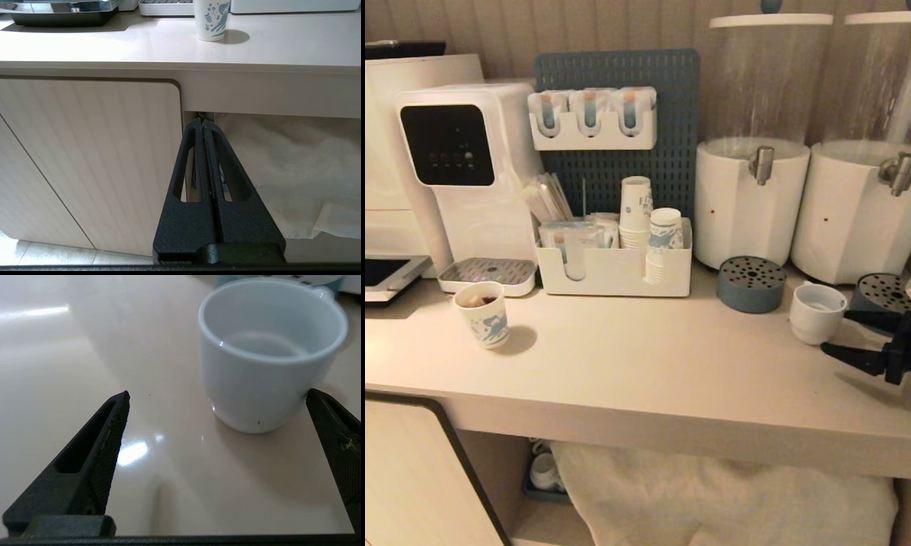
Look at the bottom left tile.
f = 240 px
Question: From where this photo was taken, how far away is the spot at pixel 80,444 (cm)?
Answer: 9.2 cm.

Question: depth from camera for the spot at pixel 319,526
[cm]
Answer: 13.2 cm.

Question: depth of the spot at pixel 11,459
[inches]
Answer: 7.3 in.

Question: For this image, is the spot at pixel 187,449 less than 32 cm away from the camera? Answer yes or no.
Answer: Yes.

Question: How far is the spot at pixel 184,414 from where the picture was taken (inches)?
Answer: 7.5 in.

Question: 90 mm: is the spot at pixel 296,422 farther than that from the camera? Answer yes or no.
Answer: Yes.

